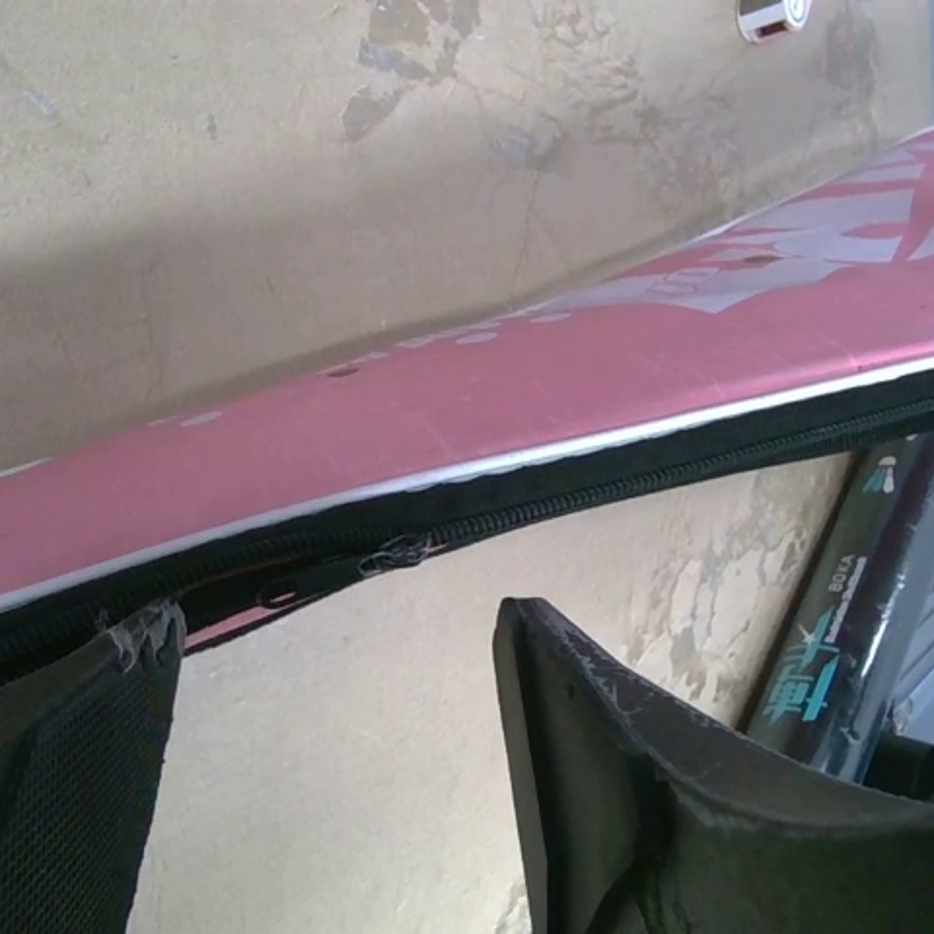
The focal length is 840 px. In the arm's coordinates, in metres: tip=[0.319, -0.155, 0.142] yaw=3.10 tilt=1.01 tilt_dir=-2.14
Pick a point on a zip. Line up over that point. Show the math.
Zip: at (323, 559)
Going straight down, the gripper lands at: (299, 601)
Offset right in the image ≈ 0.004 m
Offset up in the image ≈ 0.008 m
Image right, in the arm's axes = (cos(yaw), sin(yaw)) = (cos(3.10), sin(3.10)) = (-0.999, 0.042)
Image up, in the arm's axes = (-sin(yaw), cos(yaw)) = (-0.042, -0.999)
Move = offset right × image right + offset up × image up = 0.004 × (-0.999, 0.042) + 0.008 × (-0.042, -0.999) = (-0.004, -0.008) m
Goal = tip + move = (0.319, -0.155) + (-0.004, -0.008) = (0.315, -0.163) m
Length of the move = √((-0.004)² + (-0.008)²) = 0.009 m
Lined up to begin with (within 0.02 m)? 0.009 < 0.02, so yes
